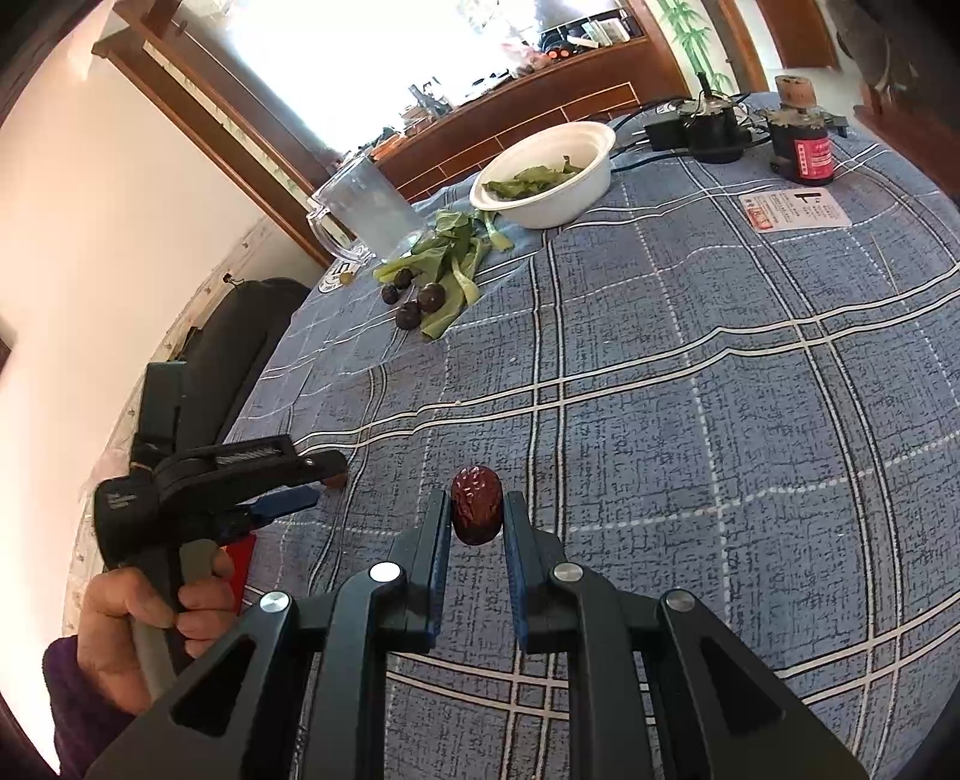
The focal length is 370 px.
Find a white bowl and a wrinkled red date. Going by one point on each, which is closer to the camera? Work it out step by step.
White bowl: pixel (585, 141), depth: about 27.3 cm
Wrinkled red date: pixel (478, 494), depth: about 11.6 cm
Depths: 11.6 < 27.3
Answer: wrinkled red date
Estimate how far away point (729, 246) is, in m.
0.178
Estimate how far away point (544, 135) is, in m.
0.304
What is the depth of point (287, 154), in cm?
98.8
